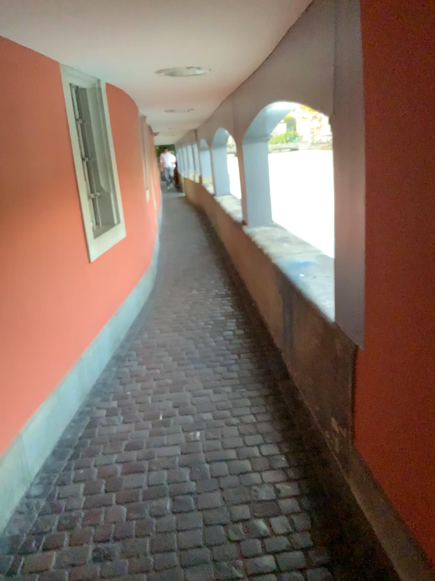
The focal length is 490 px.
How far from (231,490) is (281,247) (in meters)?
2.11

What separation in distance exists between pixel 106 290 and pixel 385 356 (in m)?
2.49

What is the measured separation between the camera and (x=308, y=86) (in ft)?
7.48

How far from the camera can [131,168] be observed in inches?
179

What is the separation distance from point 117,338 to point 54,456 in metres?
1.42

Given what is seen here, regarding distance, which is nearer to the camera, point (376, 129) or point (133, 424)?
point (376, 129)

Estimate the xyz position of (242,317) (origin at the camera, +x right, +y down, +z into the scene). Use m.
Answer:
(0.22, 0.29, 4.14)

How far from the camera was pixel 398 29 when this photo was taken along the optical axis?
1.28m

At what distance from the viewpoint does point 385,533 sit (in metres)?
1.68

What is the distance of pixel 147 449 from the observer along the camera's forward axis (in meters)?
2.42

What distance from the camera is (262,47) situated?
9.00 feet

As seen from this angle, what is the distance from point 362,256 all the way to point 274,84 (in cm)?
172

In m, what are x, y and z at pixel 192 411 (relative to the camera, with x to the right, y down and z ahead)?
(-0.13, 0.71, 2.74)

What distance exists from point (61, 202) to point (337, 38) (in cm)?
178

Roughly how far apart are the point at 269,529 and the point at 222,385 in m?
1.21

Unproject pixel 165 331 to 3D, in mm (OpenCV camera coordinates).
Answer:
(-419, 387, 3994)

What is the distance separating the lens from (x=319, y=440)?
2.33m

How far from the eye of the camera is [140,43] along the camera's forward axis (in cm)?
252

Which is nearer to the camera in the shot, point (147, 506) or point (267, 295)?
point (147, 506)

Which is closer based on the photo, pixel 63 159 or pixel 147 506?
pixel 147 506

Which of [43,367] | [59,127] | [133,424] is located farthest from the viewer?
[59,127]

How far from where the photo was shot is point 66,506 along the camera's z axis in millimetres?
2078

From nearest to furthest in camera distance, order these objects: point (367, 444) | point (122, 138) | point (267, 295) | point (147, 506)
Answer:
point (367, 444), point (147, 506), point (267, 295), point (122, 138)
